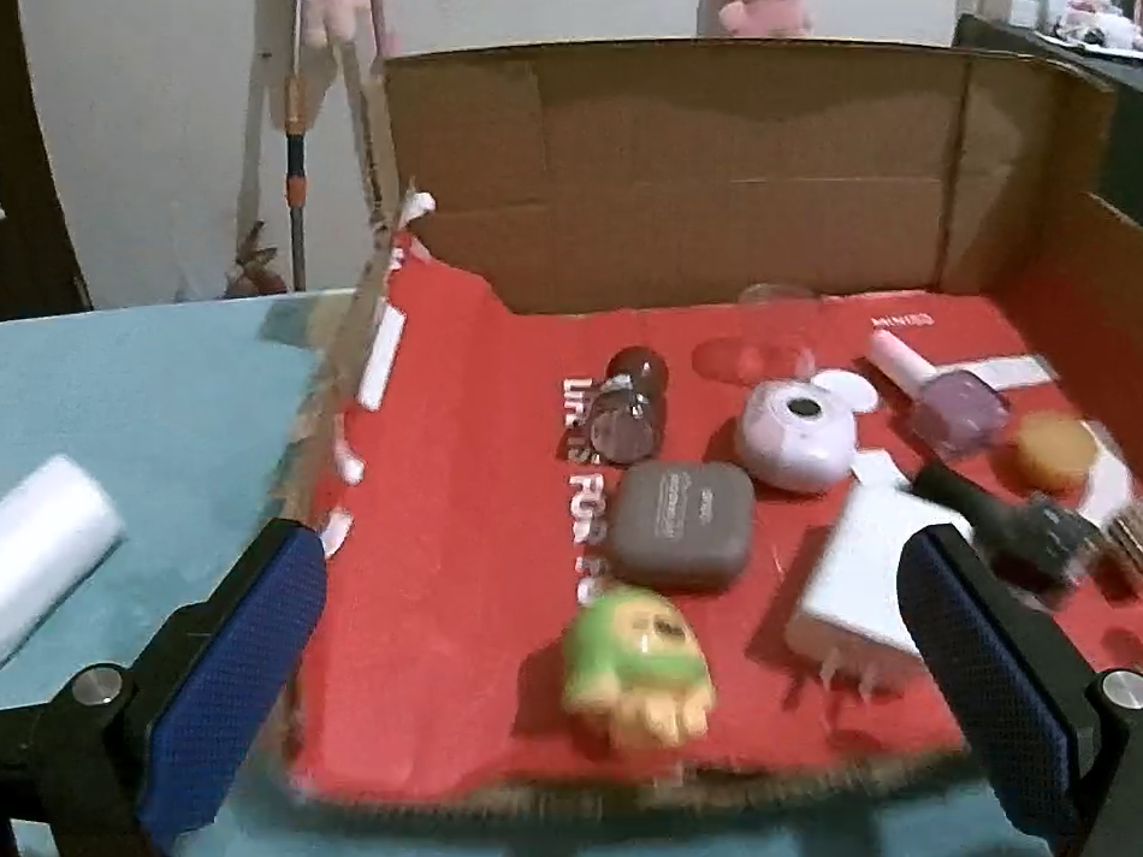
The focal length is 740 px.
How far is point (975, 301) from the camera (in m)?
0.381
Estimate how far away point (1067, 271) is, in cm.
35.3
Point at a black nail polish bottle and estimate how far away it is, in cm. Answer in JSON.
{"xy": [1024, 524], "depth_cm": 22.1}
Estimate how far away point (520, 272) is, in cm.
36.4
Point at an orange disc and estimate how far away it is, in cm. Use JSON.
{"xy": [1053, 453], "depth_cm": 25.6}
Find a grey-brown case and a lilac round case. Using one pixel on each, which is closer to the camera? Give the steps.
Grey-brown case: pixel (681, 524), depth ≈ 23.3 cm
Lilac round case: pixel (795, 432), depth ≈ 25.7 cm
Compare the depths: 23.3 < 25.7
Closer to the camera: grey-brown case
